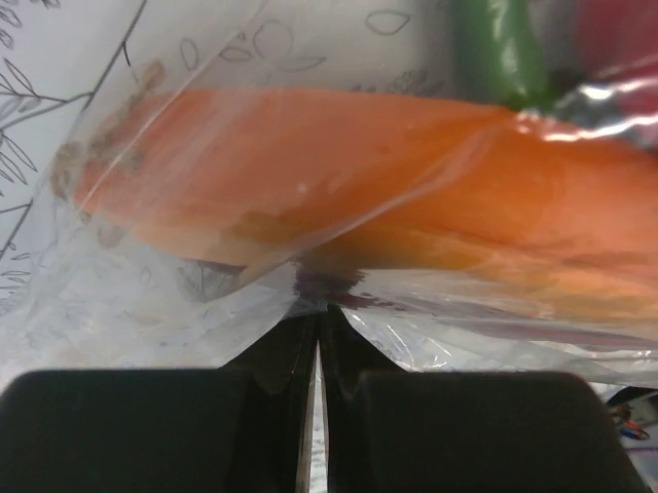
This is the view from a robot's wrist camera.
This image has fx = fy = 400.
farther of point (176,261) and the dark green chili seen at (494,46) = point (176,261)
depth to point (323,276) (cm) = 12.3
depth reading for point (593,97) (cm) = 9.2
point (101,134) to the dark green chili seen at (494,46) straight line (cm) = 9.2
